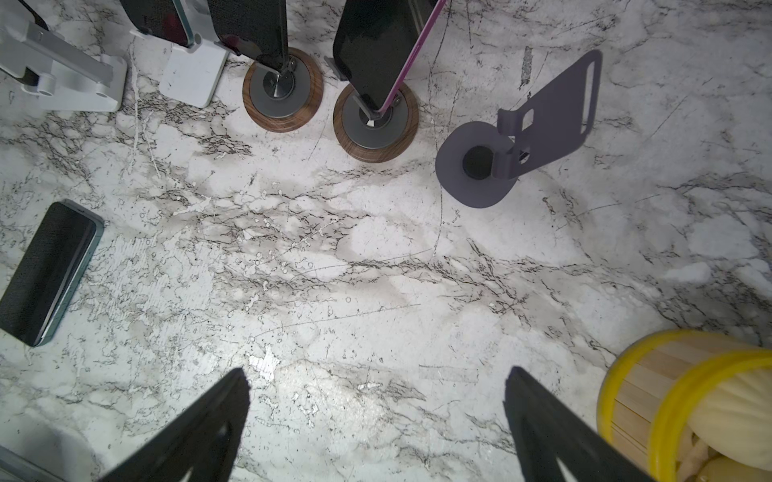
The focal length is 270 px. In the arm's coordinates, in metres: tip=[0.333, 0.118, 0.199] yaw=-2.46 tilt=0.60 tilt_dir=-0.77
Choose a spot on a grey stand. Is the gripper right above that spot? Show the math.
Grey stand: pixel (481, 163)
Spot straight below the gripper: (387, 308)
Offset right in the picture ≈ 0.098 m
Offset up in the picture ≈ 0.138 m
Picture right, in the arm's axes = (cos(yaw), sin(yaw)) = (cos(-2.46), sin(-2.46)) = (-0.777, -0.630)
Picture up, in the arm's axes = (-sin(yaw), cos(yaw)) = (0.630, -0.777)
Move = offset right · picture right + offset up · picture up = 0.098 · (-0.777, -0.630) + 0.138 · (0.630, -0.777) = (0.011, -0.169) m
Goal = tip + move = (0.333, 0.118) + (0.011, -0.169) = (0.344, -0.051) m
Distance to move = √(0.011² + (-0.169)²) = 0.169 m
Lined up (within 0.02 m)? 0.169 ≥ 0.02, so no
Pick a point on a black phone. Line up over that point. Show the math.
Black phone: pixel (250, 24)
Spot straight below the gripper: (387, 308)
Offset right in the picture ≈ -0.106 m
Offset up in the picture ≈ 0.223 m
Picture right, in the arm's axes = (cos(yaw), sin(yaw)) = (cos(-2.46), sin(-2.46)) = (-0.777, -0.630)
Picture up, in the arm's axes = (-sin(yaw), cos(yaw)) = (0.630, -0.777)
Move = offset right · picture right + offset up · picture up = -0.106 · (-0.777, -0.630) + 0.223 · (0.630, -0.777) = (0.223, -0.106) m
Goal = tip + move = (0.333, 0.118) + (0.223, -0.106) = (0.556, 0.012) m
Distance to move = √(0.223² + (-0.106)²) = 0.247 m
Lined up before moving (within 0.02 m)? 0.247 ≥ 0.02, so no
